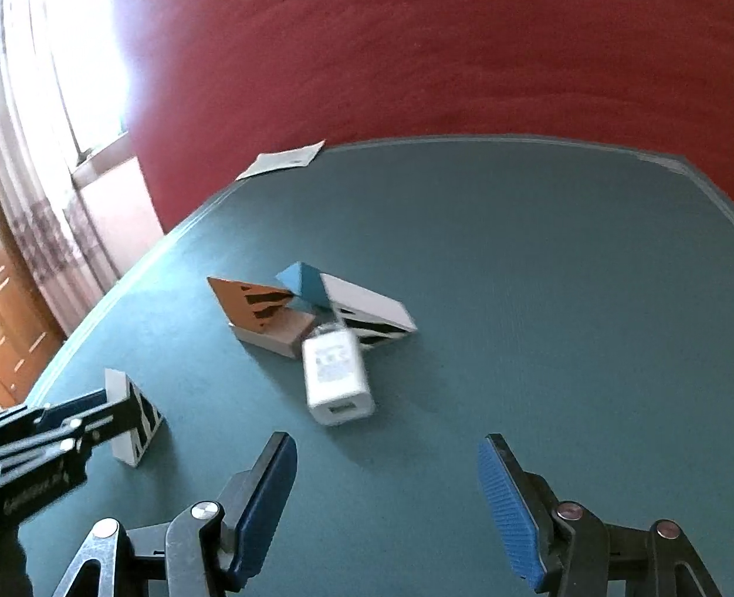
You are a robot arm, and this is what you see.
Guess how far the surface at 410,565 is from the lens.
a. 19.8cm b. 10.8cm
b
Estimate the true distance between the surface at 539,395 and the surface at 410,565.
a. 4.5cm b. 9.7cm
b
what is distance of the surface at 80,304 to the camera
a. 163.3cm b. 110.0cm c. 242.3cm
a
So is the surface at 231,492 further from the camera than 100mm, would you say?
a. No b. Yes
a
